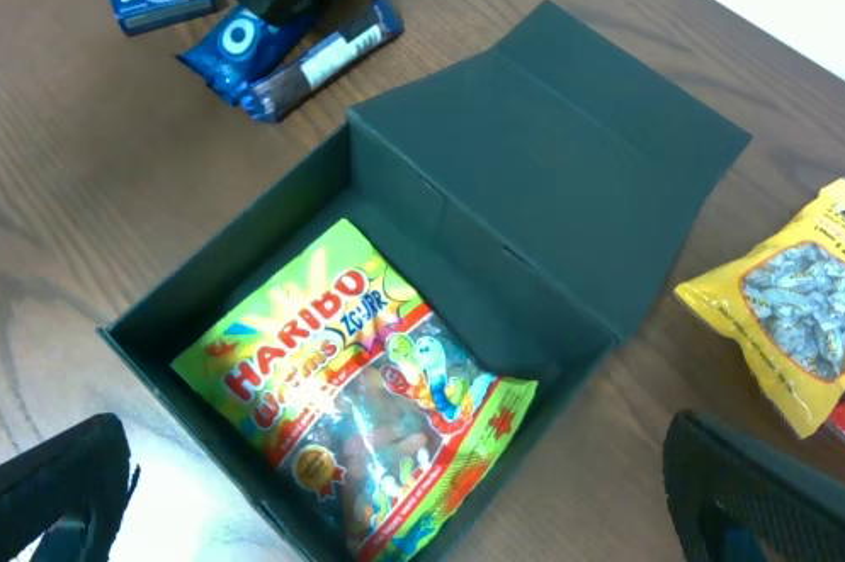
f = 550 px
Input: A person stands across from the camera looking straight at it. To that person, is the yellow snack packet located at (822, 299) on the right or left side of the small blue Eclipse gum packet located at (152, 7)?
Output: Left
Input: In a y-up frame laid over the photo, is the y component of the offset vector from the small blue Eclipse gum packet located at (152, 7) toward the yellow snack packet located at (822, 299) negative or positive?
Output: Negative
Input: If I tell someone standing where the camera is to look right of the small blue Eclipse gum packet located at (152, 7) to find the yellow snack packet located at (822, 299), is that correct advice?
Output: Yes
